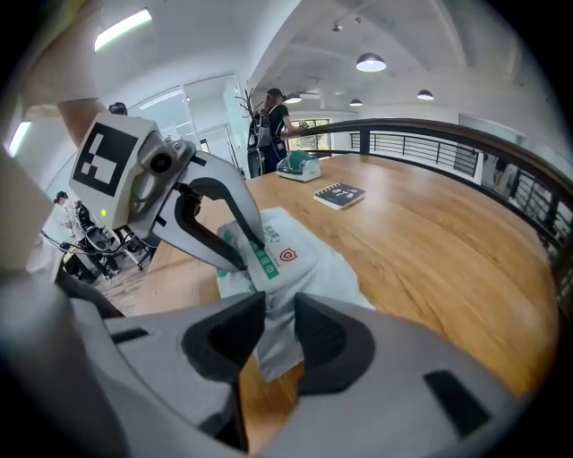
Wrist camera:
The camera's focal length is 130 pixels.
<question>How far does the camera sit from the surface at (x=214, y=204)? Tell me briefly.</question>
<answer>About 39.9 centimeters from the camera.</answer>
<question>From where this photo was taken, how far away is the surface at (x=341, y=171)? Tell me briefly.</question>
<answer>Close to 43.2 centimeters.</answer>
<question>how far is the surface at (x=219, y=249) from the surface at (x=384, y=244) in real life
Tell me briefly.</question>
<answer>About 19.9 centimeters apart.</answer>
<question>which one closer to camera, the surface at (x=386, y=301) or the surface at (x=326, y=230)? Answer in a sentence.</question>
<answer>The nearer one is the surface at (x=386, y=301).</answer>
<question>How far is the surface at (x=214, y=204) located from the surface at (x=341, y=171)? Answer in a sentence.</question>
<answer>That's roughly 44.3 centimeters.</answer>
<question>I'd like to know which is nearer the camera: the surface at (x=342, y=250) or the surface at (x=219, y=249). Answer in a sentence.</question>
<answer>I'd say the surface at (x=219, y=249).</answer>
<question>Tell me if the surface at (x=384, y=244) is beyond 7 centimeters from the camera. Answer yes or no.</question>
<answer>Yes.</answer>
